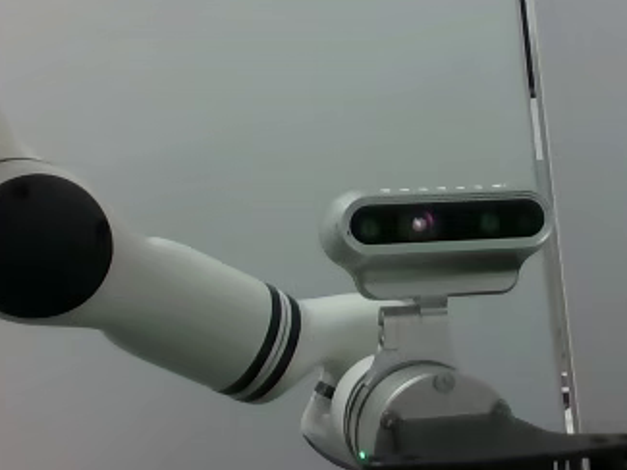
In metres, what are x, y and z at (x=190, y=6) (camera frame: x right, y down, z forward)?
(-0.076, -0.142, 0.727)

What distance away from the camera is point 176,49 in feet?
2.39

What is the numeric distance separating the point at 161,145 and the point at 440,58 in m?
0.18

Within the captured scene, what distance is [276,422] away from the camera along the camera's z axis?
0.71m

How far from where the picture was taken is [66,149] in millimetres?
732

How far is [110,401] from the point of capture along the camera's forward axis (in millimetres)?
719

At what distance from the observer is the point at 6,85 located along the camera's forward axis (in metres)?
0.73

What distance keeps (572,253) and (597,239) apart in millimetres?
17

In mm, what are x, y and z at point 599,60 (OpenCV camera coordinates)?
(174, -106, 699)

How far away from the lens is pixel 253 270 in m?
0.72

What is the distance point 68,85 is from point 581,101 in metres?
0.32

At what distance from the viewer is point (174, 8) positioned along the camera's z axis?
728 millimetres

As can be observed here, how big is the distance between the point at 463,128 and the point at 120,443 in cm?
28.3

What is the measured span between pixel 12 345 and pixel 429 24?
32.0 cm

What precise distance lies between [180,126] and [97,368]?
156 mm

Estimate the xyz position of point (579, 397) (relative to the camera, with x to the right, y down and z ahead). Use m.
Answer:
(0.161, 0.099, 0.702)

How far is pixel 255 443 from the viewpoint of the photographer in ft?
2.34

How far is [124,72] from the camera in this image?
28.76 inches
